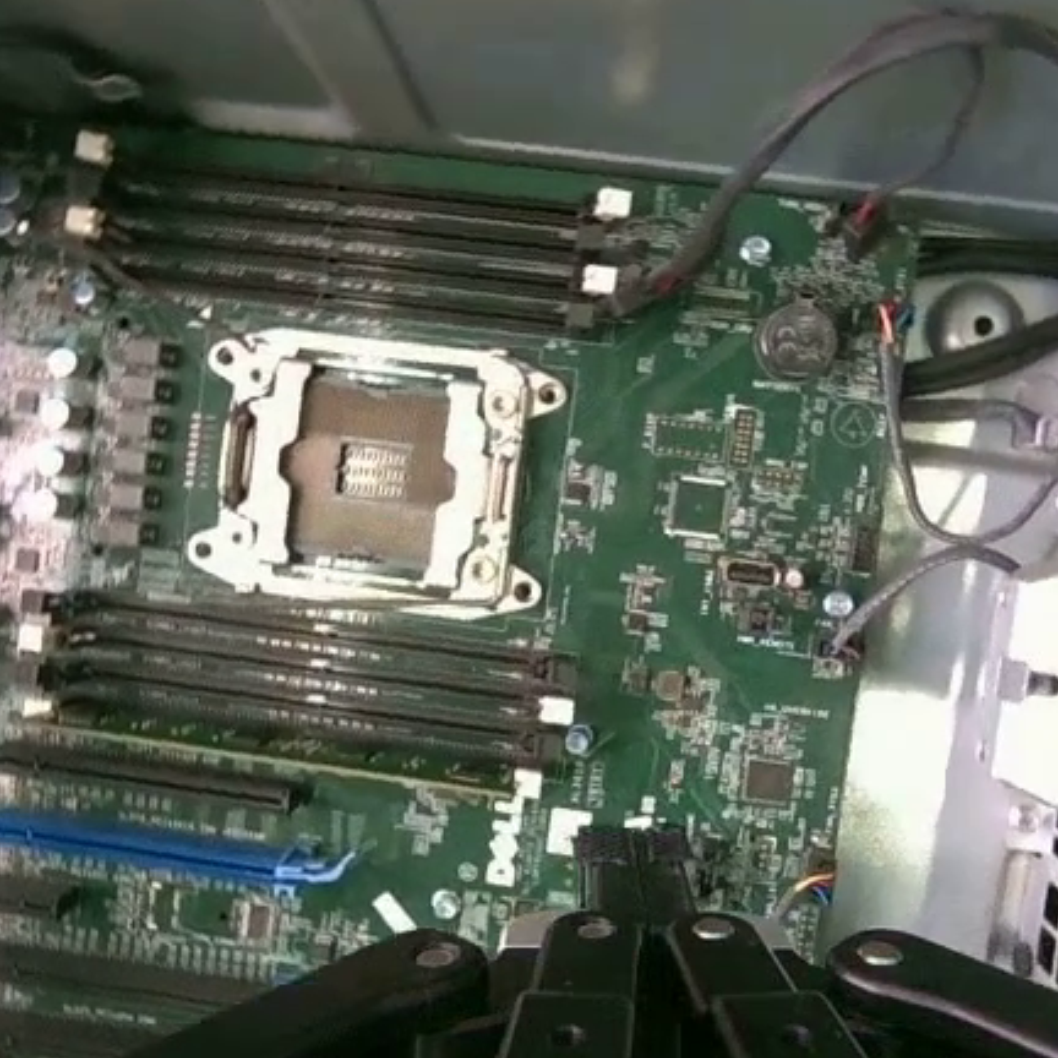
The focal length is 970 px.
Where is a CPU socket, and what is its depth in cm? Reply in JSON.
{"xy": [373, 454], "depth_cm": 27.6}
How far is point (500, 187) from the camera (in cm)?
27.3
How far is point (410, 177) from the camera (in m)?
0.275
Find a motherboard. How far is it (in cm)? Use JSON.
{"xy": [285, 566], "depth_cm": 27.9}
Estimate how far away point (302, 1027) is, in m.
0.086
